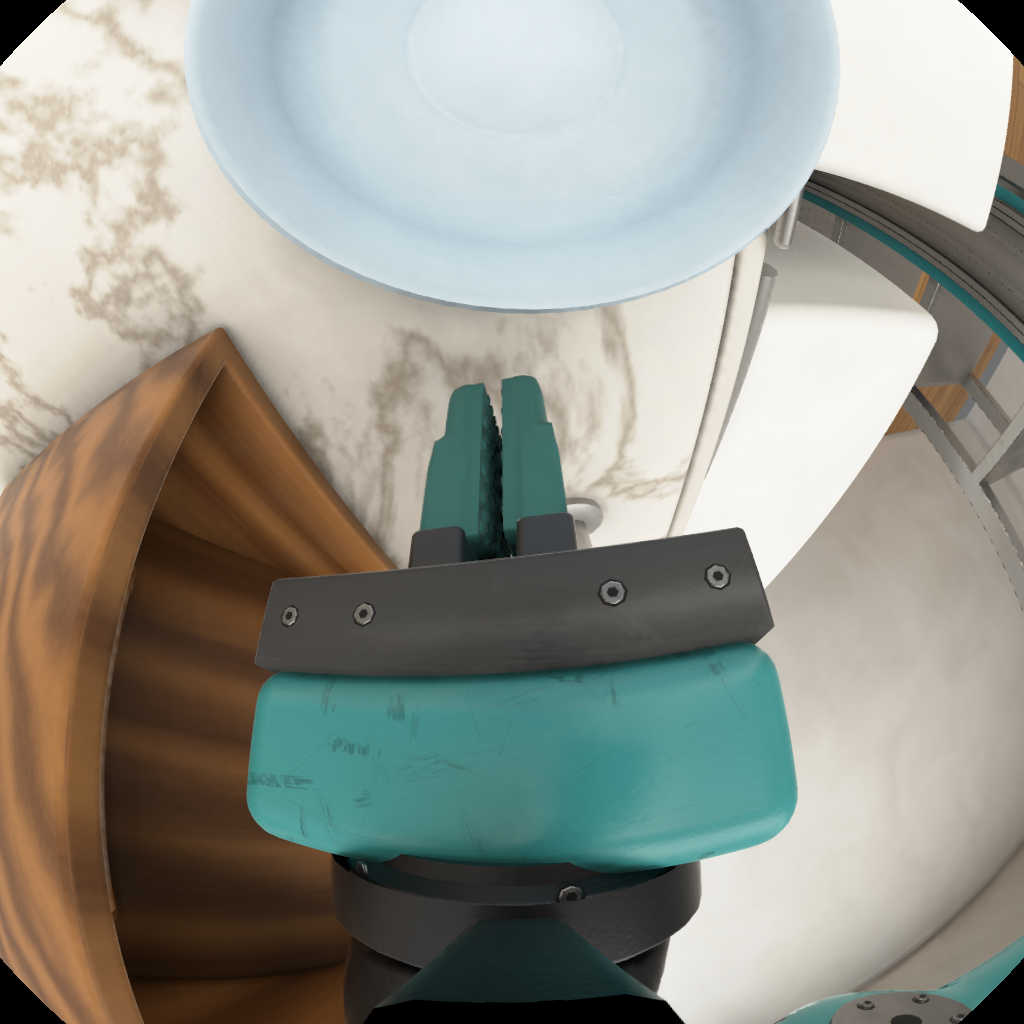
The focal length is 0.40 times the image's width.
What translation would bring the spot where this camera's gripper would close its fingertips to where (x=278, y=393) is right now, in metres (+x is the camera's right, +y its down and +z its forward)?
(-0.096, -0.023, 0.020)

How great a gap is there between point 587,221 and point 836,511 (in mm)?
2131

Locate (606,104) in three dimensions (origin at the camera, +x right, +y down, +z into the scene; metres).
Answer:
(0.027, -0.116, 0.073)

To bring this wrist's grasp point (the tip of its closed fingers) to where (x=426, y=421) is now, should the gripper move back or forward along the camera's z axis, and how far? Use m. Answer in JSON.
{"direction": "forward", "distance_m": 0.048}

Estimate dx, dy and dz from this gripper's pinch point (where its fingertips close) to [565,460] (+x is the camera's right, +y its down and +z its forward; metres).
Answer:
(0.030, 0.000, 0.084)

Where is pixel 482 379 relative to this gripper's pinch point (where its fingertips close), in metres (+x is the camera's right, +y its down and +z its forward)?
(-0.010, -0.028, 0.034)

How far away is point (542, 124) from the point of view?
0.257ft

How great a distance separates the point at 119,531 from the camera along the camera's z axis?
0.216ft

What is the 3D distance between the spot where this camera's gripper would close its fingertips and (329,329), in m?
0.077

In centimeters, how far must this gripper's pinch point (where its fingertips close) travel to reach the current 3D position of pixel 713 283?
10.6

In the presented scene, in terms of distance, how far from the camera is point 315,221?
65mm

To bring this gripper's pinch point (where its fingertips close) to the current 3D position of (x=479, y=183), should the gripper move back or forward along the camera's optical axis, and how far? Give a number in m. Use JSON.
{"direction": "back", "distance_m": 0.041}

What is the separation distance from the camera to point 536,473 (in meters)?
0.088

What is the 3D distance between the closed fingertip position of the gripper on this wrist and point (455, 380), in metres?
0.047

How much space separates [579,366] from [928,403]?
810 millimetres

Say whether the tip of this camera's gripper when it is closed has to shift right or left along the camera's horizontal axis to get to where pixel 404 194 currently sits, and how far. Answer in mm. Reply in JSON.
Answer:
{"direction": "left", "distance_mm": 26}

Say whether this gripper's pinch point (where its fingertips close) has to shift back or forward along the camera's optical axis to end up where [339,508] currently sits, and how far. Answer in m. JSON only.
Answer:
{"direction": "forward", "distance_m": 0.073}

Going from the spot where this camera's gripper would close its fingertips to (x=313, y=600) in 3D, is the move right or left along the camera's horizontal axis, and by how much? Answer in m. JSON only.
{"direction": "left", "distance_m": 0.037}

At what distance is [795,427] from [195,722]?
0.469 meters

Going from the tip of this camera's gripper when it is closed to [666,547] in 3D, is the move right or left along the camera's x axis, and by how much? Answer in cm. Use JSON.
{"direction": "right", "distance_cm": 2.8}
